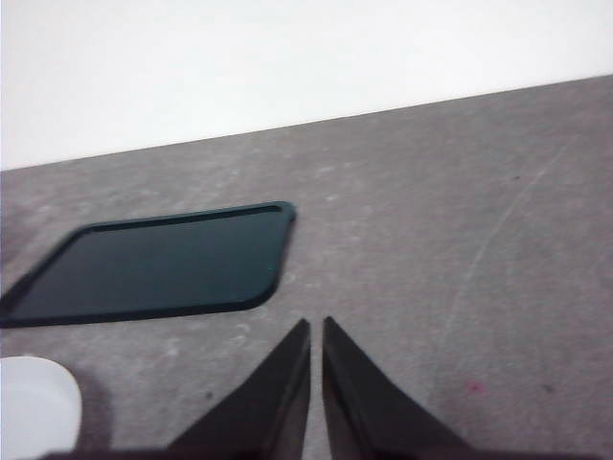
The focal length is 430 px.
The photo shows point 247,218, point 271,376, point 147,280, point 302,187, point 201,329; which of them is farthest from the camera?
point 302,187

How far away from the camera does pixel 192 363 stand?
0.298 m

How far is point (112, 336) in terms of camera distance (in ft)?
1.109

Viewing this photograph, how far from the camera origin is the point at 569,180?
40.6cm

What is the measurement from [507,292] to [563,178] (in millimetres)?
179

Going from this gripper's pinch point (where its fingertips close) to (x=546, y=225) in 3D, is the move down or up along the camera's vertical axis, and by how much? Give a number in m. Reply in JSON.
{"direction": "up", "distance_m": 0.032}

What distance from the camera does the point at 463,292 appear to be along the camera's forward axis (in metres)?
0.307

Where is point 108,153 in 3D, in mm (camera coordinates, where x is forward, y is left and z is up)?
(767, 363, 132)

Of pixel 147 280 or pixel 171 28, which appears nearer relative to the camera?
pixel 147 280

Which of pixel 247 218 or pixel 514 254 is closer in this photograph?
pixel 514 254

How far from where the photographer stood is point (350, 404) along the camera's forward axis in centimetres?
7.9

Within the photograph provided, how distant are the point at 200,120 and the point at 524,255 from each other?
0.564 metres

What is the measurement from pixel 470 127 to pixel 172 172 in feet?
1.364

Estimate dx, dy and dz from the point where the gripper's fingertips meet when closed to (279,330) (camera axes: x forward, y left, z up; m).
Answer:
(0.187, 0.026, -0.043)

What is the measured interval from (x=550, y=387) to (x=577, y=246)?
0.136 meters

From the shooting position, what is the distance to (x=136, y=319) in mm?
351

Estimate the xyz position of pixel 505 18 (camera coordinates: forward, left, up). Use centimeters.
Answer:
(60.9, -26.8, 29.5)

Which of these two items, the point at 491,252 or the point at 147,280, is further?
the point at 147,280

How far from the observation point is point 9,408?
0.287 meters

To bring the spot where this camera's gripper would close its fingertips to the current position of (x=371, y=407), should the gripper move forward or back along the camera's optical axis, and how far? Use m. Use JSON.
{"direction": "back", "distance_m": 0.046}

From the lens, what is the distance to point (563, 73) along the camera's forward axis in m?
0.640

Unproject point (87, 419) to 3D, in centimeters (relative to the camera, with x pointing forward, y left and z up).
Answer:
(27.3, 14.3, -12.0)

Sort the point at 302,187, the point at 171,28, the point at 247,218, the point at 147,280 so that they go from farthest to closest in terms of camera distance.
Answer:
the point at 171,28, the point at 302,187, the point at 247,218, the point at 147,280

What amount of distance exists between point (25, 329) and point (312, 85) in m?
0.502

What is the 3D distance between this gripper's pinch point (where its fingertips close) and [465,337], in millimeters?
181

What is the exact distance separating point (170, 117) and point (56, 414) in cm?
54.9

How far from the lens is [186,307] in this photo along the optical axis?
340 millimetres
